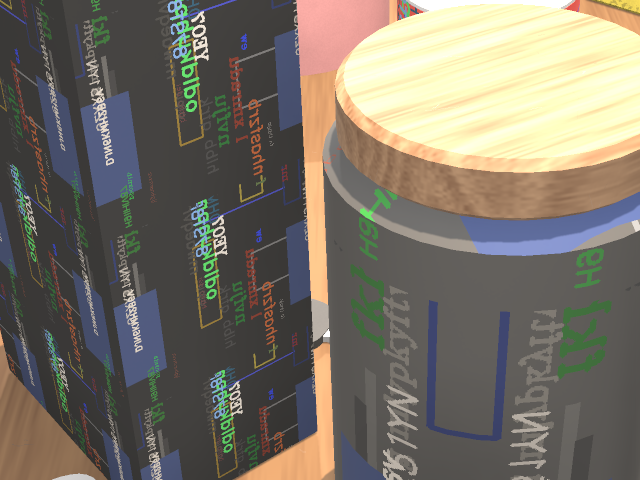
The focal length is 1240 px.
Prompt: Tell me the distance from the viewpoint to pixel [586, 299]. I need it in inches.
Response: 10.4

Prompt: Tell me the distance from the viewpoint to pixel [499, 313]. I need it in inches.
Response: 10.3

Prompt: Tell me the distance from the viewpoint to pixel [497, 1]. I need it in inches.
Response: 13.4

Prompt: Tell me the distance from the viewpoint to pixel [541, 100]. I need it in inches.
Response: 10.5

Prompt: Tell me the distance from the viewpoint to pixel [46, 158]. I need it in inches.
Response: 12.4

Prompt: Tell me the distance from the viewpoint to pixel [306, 414]. I need it in inches.
Response: 15.2

Prompt: Estimate, in the real 3D scene, the distance from pixel [499, 313] to pixel [541, 100]. I need it in inches.
Response: 1.8

Prompt: What's the depth to pixel [114, 183]? I need it in inches.
Response: 11.8

